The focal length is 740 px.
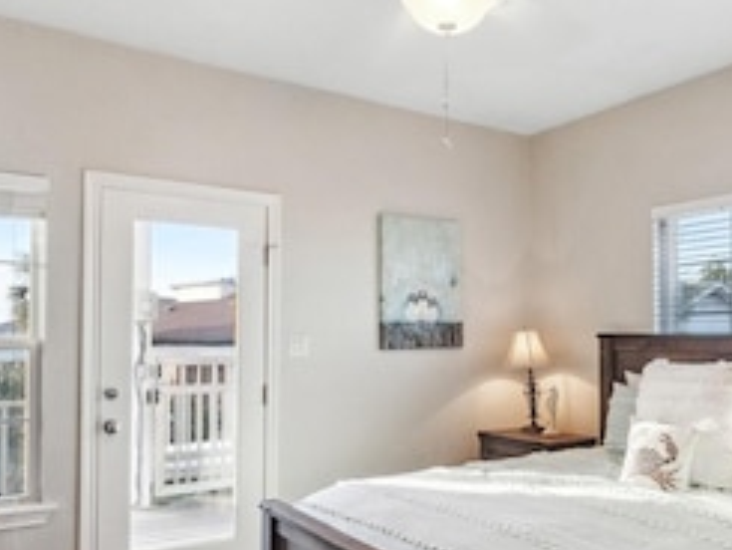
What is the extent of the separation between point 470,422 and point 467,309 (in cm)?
70

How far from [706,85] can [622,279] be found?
109 centimetres

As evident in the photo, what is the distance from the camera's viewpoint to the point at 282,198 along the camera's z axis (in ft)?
12.7

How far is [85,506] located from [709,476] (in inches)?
103

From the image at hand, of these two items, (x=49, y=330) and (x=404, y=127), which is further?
(x=404, y=127)

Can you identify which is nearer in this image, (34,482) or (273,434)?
(34,482)

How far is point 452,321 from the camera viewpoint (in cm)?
442

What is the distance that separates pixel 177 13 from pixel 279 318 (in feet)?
4.82

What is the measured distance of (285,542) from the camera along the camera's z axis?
2.69 metres

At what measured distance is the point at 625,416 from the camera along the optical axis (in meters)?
3.42

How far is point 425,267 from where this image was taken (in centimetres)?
432

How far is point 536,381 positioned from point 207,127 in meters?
2.48

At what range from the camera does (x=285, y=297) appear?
385 centimetres

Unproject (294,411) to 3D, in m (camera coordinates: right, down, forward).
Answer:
(-0.36, 0.73, 3.84)

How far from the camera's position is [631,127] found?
163 inches

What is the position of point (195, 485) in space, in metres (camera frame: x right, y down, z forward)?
(-0.81, 1.04, 3.55)

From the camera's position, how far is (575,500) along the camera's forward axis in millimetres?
2436

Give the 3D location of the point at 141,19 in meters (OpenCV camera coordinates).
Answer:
(-0.92, -1.04, 3.27)

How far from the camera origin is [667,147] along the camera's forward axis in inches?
154

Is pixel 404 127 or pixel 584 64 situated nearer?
pixel 584 64

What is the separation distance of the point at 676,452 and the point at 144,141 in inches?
106
